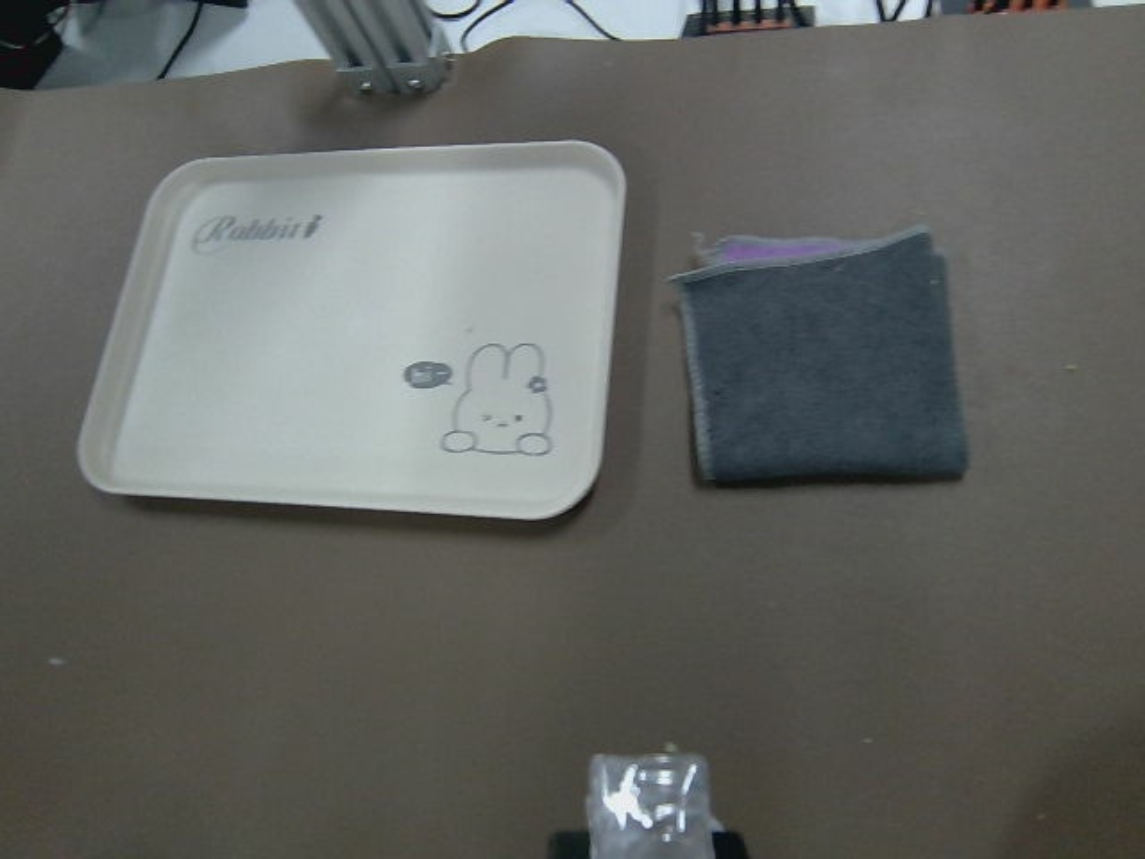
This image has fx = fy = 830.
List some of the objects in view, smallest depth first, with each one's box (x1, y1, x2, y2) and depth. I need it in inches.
1. dark gray folded cloth: [673, 227, 968, 481]; 15.8 in
2. white rectangular tray: [79, 141, 624, 519]; 18.8 in

